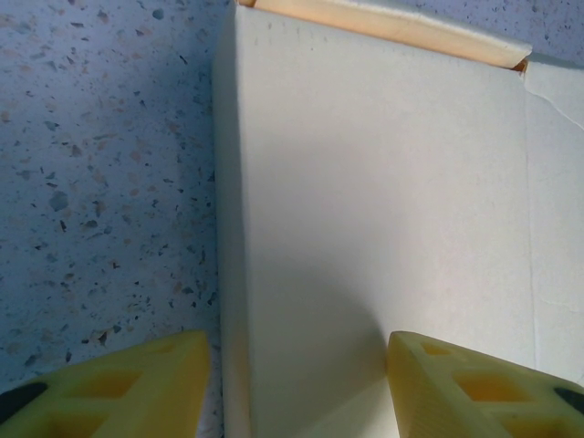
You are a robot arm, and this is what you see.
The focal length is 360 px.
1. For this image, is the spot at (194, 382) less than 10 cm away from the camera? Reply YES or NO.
YES.
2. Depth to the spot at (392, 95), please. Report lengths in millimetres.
102 mm.
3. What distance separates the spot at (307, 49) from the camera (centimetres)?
9.0 cm.
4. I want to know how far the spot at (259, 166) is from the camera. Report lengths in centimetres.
8.4 cm.
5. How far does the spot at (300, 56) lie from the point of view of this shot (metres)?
0.090 m.
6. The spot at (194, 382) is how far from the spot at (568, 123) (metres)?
0.152 m.
